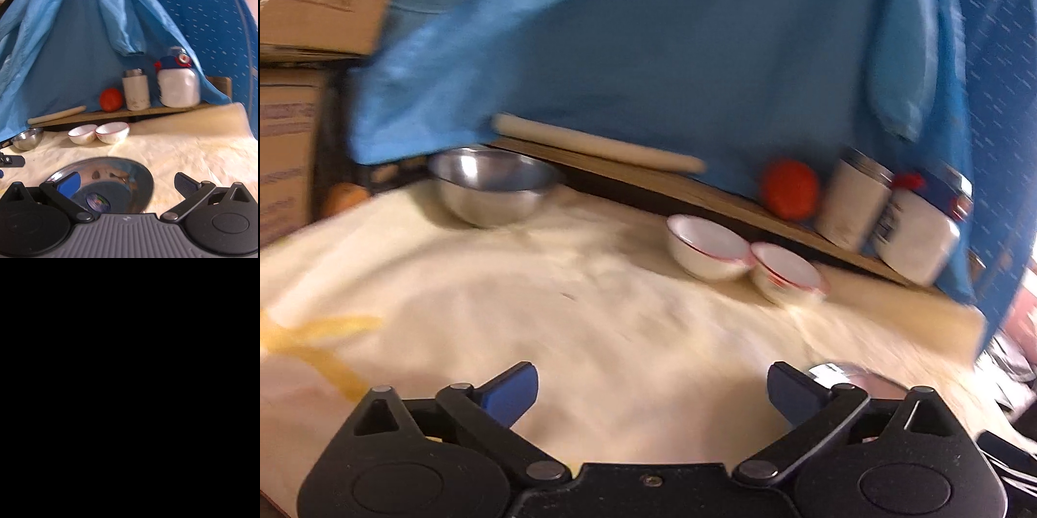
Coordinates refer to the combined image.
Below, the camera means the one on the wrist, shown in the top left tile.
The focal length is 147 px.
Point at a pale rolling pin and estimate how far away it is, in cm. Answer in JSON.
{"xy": [57, 117], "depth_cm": 44.8}
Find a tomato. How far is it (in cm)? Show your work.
Location: (110, 99)
Edge pixels: (99, 104), (122, 95)
Apparent size = √((122 − 99)² + (104 − 95)²) = 25 px
Actual size ≈ 7.0 cm
Distance from the camera = focal length × actual size / apparent size = 147 × 7.0 / 25 = 41.2 cm
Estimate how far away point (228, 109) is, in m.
0.289
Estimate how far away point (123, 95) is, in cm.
40.8
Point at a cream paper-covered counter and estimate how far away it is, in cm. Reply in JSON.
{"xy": [195, 159], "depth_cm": 23.5}
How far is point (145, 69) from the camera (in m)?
0.378
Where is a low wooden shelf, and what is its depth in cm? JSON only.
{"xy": [155, 111], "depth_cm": 37.1}
